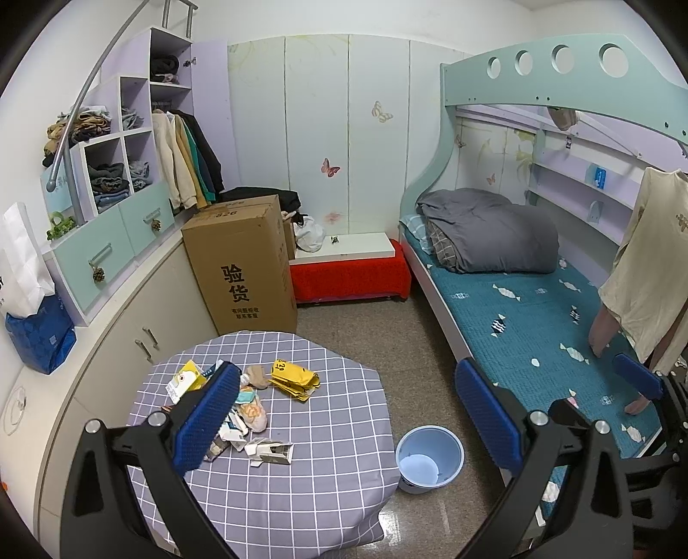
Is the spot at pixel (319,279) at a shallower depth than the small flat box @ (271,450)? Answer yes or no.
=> no
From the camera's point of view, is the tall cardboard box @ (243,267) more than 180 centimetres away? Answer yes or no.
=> no
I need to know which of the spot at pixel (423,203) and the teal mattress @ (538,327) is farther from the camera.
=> the spot at pixel (423,203)
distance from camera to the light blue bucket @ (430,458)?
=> 92.0 centimetres
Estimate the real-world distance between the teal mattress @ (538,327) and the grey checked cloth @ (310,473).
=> 113.5 centimetres
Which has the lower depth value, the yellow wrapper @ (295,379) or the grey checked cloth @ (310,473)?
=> the grey checked cloth
